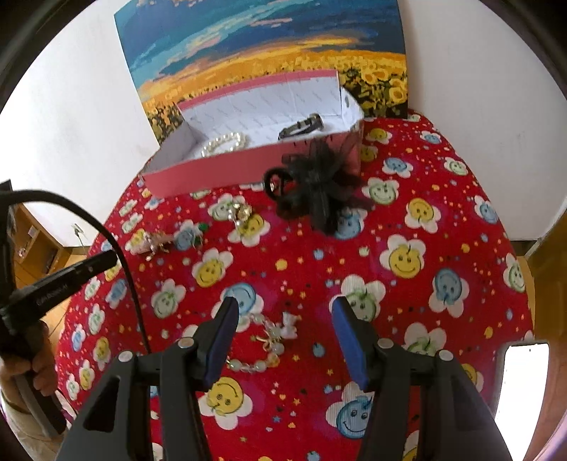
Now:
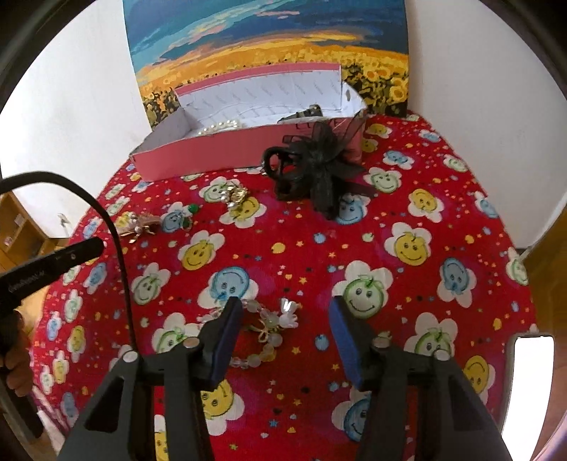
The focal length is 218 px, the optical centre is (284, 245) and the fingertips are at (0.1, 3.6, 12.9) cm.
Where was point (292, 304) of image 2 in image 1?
[292, 317]
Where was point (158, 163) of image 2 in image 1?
[167, 182]
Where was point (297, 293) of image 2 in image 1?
[297, 307]
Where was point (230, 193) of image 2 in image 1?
[236, 211]
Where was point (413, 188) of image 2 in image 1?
[411, 198]
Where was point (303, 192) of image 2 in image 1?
[303, 209]
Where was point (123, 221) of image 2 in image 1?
[138, 238]
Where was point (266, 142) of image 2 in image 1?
[266, 161]
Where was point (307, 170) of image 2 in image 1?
[305, 190]
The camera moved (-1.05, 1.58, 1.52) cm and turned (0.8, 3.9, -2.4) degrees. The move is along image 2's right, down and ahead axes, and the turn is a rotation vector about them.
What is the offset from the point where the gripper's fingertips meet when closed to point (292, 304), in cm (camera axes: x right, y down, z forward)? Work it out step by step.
Match in image 1: (292, 317)
Lens distortion: small
Without the rotation = (292, 317) rotated by (-0.8, -3.9, 2.4) degrees = (274, 320)
Parallax in x = 274 - 292 = -18 px
Pixels from centre = 274 - 284 = -10 px
Depth = (focal length × move right - pixels from centre × move ahead) / parallax = (218 × (-1.05) - (-10) × 1.52) / (-18) = (-228.9 - (-15.2)) / (-18) = -213.7 / (-18) = 11.9 cm
Right of the camera = (x - centre x) × depth / focal length = (292 - 284) × 11.9 / 218 = 0.4 cm
Down from the camera = (y - centre y) × depth / focal length = (304 - 245) × 11.9 / 218 = 3.2 cm
Offset = (right, down, depth) - fingertips = (0.4, 3.2, 11.9) - (0.1, 3.6, 12.9) = (0.3, -0.4, -1.0) cm
Would the fingertips close on that exact spot? yes
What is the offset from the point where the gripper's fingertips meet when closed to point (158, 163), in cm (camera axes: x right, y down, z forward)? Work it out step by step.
Match in image 1: (167, 182)
Lens distortion: too large to triangulate
Depth by eye ≈ 21.9 cm
Right of the camera ≈ -15.3 cm
Down from the camera ≈ -10.0 cm
Offset = (right, down, depth) - fingertips = (-15.3, -10.0, 21.9) - (0.1, 3.6, 12.9) = (-15.4, -13.6, 9.0) cm
Would the fingertips close on that exact spot? no
